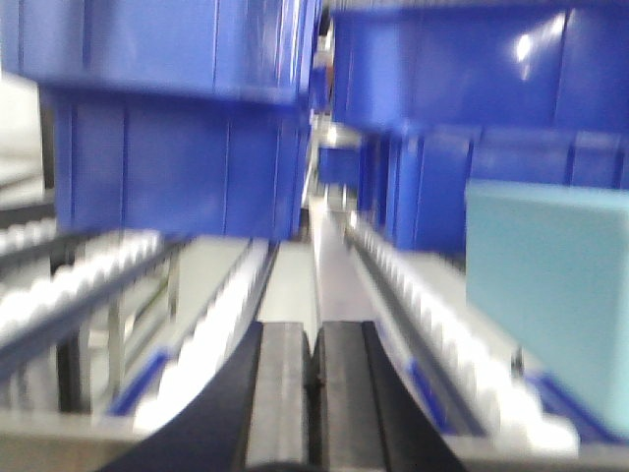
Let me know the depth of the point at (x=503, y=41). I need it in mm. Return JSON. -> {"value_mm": 687}
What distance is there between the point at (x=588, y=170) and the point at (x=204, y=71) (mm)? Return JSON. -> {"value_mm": 498}
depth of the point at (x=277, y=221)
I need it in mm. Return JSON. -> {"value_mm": 649}
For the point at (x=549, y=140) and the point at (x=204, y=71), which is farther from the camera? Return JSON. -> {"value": "point at (x=549, y=140)"}
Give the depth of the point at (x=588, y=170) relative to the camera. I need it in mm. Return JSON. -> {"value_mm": 635}
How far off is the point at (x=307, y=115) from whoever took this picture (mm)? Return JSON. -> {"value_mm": 648}
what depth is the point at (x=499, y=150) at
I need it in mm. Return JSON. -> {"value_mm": 638}
